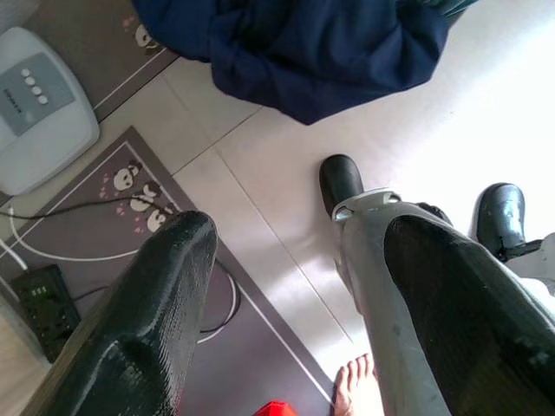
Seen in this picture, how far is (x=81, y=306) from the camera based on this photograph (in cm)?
72.4

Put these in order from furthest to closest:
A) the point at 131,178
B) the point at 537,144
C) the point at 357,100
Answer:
the point at 131,178 → the point at 537,144 → the point at 357,100

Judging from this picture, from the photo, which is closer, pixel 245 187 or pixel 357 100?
pixel 357 100

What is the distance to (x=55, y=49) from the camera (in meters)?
0.64

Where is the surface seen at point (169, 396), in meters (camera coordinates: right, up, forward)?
(-0.021, -0.035, 0.064)

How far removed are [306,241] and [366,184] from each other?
6.02 inches

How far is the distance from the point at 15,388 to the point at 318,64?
0.78m

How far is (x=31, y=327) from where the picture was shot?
2.303 ft

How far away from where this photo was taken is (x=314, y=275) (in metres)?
0.67

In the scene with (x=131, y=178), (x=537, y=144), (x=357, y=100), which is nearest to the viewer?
(x=357, y=100)

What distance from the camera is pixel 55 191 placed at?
0.70 meters

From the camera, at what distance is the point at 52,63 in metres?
0.61

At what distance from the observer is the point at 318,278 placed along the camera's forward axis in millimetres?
667

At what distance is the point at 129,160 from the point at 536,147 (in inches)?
28.52

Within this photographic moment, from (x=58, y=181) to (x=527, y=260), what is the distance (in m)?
0.86

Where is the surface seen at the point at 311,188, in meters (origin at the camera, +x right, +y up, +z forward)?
(0.055, 0.035, 0.646)

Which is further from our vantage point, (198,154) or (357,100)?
(198,154)

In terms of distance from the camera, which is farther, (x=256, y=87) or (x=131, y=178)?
(x=131, y=178)

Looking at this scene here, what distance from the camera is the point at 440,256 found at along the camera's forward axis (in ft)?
0.24

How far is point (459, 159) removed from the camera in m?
0.59

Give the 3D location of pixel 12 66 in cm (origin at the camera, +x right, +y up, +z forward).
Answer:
(-46.7, 24.5, 59.9)

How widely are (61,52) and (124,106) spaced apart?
0.488 feet
